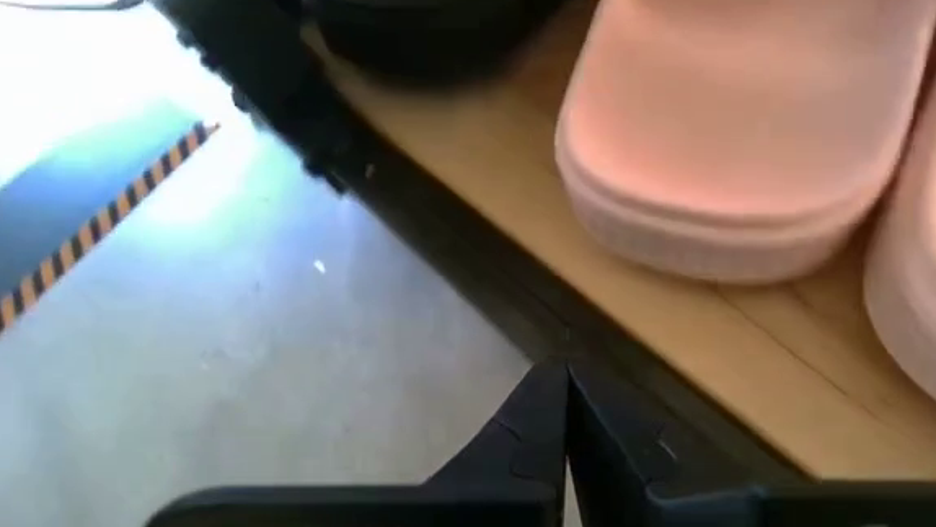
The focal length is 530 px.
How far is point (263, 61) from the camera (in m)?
0.169
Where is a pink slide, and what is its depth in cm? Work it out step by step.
Position in the image: (734, 118)
Edges: (556, 135), (904, 135)
Apparent size = 904 - 556 = 348 px
True size ~ 7.5 cm
Depth = focal length * true size / apparent size = 530 * 7.5 / 348 = 11.4 cm
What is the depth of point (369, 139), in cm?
18.8
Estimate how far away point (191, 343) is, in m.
1.252
